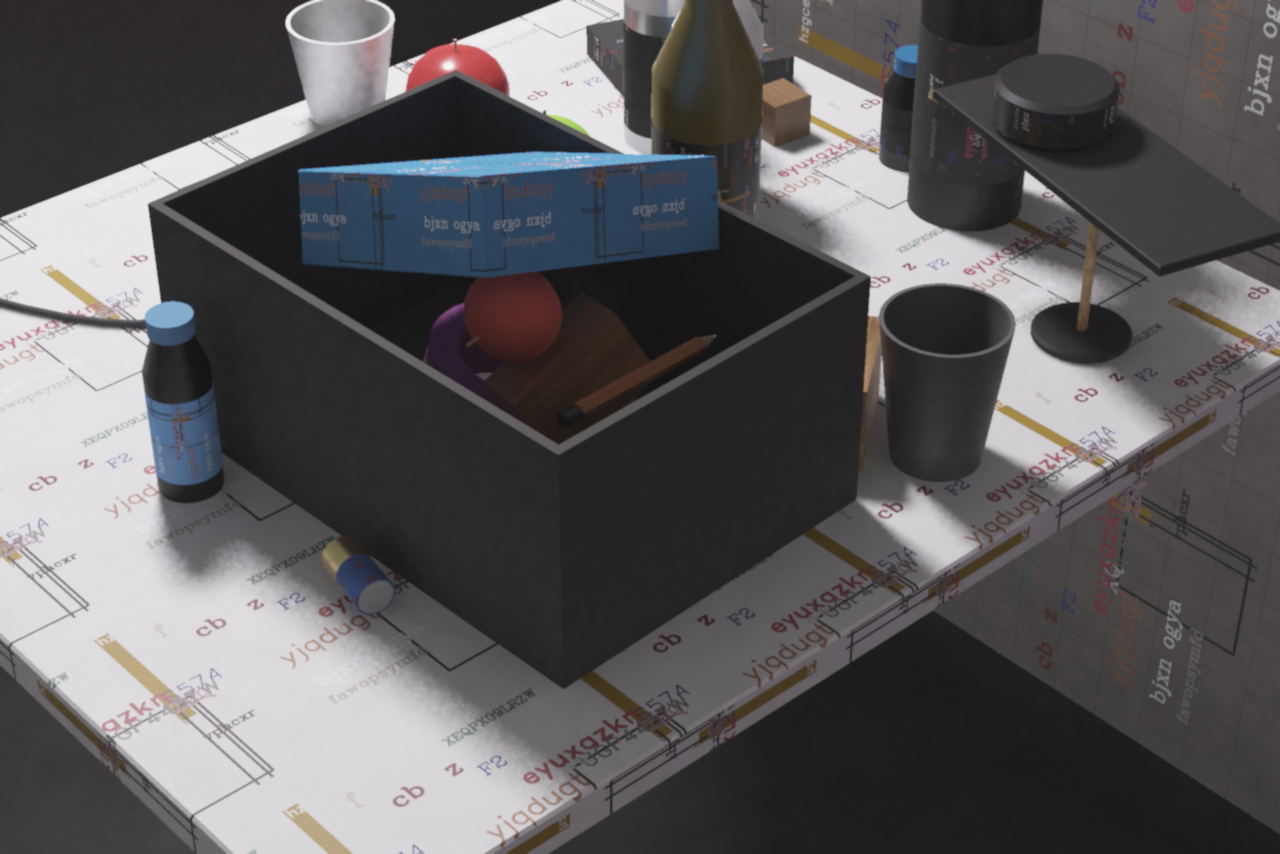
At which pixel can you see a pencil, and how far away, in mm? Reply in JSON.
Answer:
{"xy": [633, 381], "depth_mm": 1498}

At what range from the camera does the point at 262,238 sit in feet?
5.355

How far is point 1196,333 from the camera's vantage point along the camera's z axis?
1.744 metres

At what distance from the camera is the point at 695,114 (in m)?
1.647

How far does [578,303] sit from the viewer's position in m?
1.519

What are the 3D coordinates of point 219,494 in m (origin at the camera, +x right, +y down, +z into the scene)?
(-0.272, 0.044, 1.590)

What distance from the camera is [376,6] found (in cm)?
198.8

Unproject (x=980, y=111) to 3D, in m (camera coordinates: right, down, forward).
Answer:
(0.237, -0.219, 1.706)

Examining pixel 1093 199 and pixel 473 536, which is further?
pixel 1093 199

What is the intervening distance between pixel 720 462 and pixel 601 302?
0.265 metres

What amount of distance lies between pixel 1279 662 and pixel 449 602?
91.5 cm

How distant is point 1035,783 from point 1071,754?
5.4cm

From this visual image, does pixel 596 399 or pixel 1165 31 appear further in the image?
pixel 1165 31

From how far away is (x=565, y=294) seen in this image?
1.712m

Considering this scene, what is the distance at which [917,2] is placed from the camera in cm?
212.6

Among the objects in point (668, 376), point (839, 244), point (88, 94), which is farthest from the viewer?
point (88, 94)

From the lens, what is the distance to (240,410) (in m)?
1.583

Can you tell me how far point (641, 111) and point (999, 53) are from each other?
306 mm
